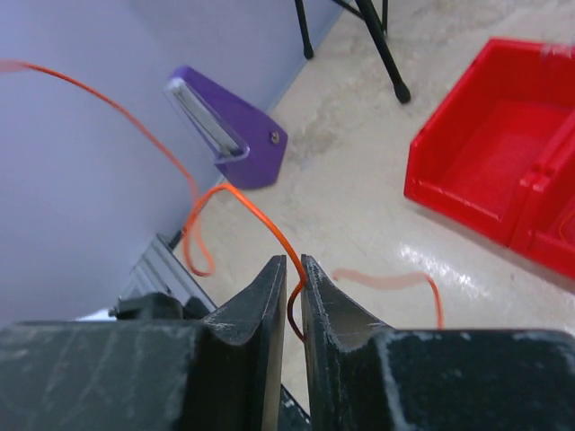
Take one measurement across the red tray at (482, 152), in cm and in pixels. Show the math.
Physical span ≈ 18.0 cm
Edge pixels: (448, 216), (541, 43)
Apparent span = sqrt((541 - 448)^2 + (216 - 43)^2) = 196 px
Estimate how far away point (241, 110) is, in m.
0.527
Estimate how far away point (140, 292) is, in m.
0.651
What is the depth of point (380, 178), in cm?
46.4
